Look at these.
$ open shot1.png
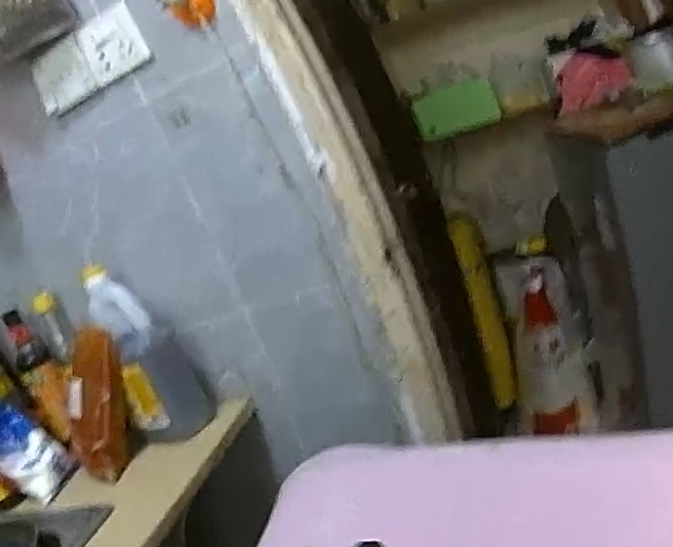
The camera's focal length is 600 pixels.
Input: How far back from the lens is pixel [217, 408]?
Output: 31.9in.
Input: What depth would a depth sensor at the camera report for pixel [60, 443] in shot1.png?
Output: 31.9in.
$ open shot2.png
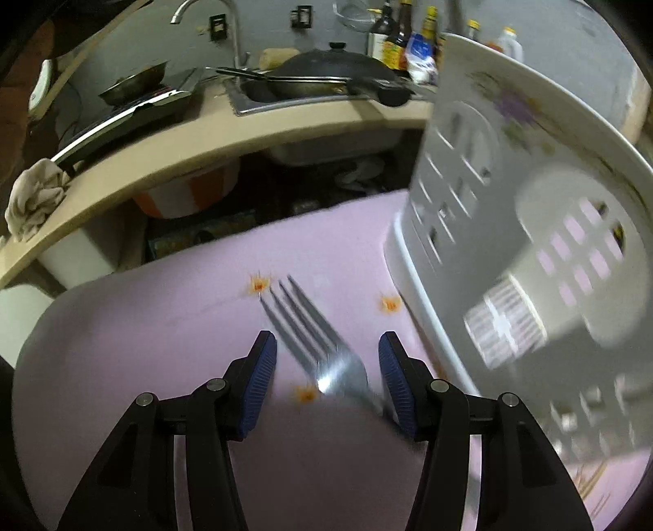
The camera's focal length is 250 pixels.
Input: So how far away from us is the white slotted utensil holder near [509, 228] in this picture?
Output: 2.6in.
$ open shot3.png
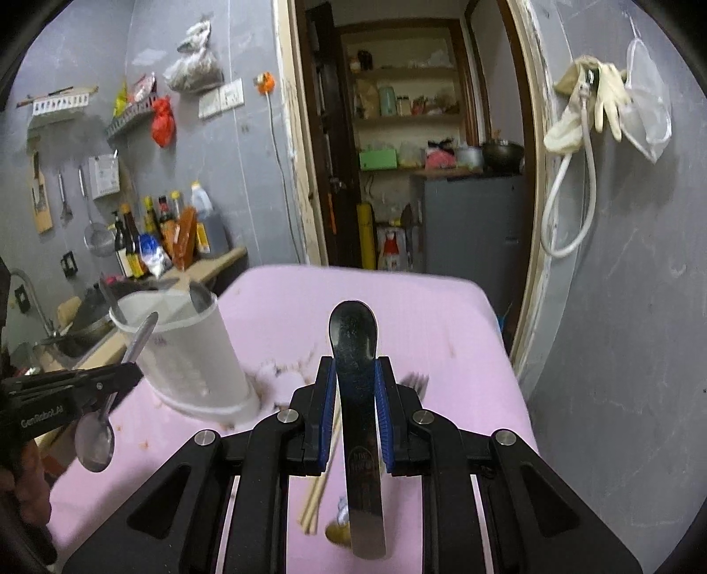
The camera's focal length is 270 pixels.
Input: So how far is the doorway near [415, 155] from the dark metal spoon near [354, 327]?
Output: 76.1in.
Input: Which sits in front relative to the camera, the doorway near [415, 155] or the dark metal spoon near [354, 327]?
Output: The dark metal spoon.
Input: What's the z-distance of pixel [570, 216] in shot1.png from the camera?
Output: 55.9in.
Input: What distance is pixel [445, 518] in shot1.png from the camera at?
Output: 16.7in.
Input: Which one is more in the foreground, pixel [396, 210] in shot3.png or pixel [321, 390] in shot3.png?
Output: Pixel [321, 390] in shot3.png.
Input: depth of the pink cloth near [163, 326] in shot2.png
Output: 4.2in.
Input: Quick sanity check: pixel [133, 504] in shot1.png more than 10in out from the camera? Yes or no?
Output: Yes.
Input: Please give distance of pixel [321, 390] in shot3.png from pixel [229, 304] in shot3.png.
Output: 17.0in.
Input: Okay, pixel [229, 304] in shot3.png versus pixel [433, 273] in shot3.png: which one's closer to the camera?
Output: Pixel [229, 304] in shot3.png.
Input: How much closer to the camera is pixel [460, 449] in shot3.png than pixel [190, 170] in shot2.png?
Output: 6.1in.
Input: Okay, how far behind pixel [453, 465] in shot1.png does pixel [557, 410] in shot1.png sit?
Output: 46.0in.
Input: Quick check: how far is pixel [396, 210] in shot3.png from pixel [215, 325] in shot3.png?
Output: 72.2in.
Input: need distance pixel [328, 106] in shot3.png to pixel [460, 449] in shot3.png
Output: 63.7in.
